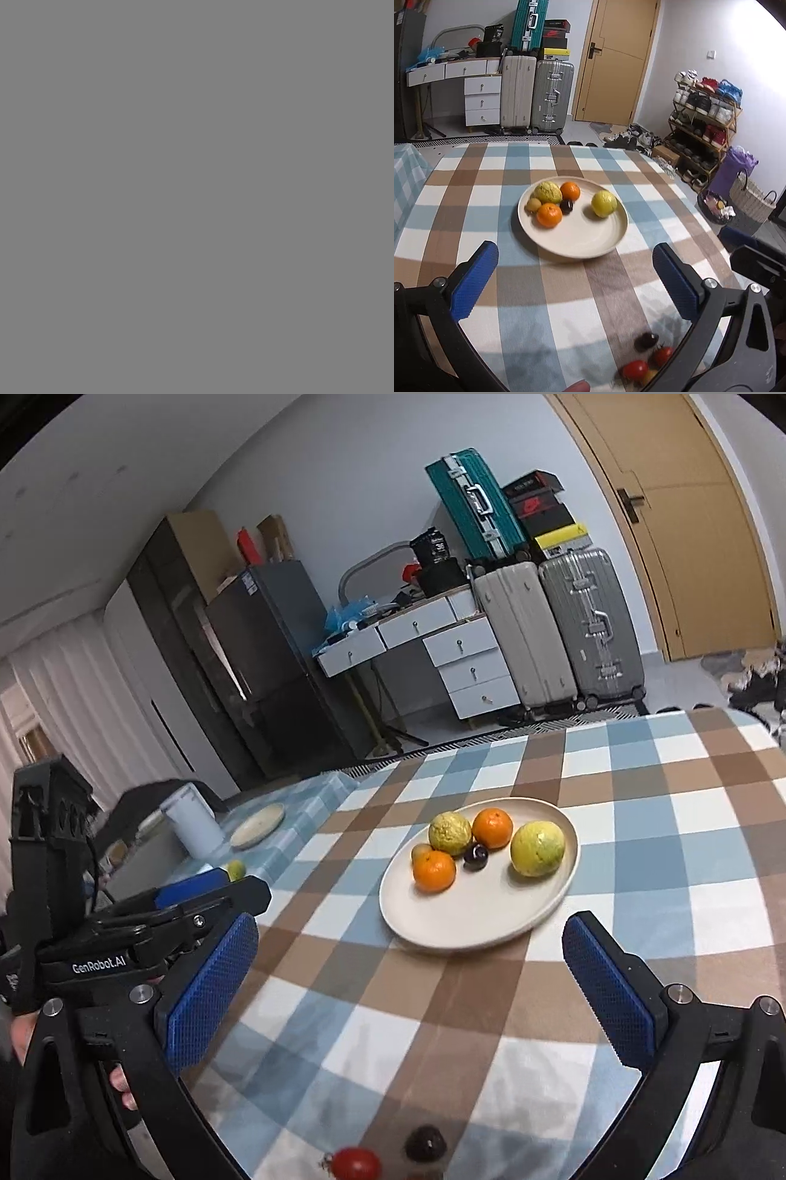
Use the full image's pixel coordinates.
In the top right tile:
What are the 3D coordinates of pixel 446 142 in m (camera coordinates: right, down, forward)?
(-1.308, -0.482, 1.279)

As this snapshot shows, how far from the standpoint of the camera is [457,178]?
1.146ft

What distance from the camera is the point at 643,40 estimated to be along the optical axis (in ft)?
5.89

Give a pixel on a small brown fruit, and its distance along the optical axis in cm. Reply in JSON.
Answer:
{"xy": [532, 204], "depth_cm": 31.1}

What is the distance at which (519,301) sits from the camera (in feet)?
0.67

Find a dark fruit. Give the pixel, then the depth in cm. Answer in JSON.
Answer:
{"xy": [646, 341], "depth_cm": 17.9}

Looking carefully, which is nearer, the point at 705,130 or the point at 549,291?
the point at 549,291

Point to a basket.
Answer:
(752,198)

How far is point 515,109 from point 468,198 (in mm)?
1488

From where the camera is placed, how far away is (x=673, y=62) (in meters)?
1.74

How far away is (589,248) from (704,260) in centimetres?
25.4

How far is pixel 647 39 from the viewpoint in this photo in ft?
5.89

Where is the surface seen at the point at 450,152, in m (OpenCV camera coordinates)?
(-0.407, -0.126, 0.423)

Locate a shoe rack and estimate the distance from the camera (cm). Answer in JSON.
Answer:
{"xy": [705, 127], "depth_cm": 140.0}

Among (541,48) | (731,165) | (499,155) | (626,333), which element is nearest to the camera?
(626,333)

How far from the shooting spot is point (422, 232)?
0.22 m

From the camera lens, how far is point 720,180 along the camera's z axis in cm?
124.2

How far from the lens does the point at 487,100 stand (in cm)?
132.8

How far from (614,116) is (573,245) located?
2.54 meters

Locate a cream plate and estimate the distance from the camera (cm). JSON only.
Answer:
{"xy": [580, 238], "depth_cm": 31.1}

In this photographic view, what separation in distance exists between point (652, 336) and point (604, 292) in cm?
10.0

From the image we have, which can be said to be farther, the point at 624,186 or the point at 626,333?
the point at 624,186
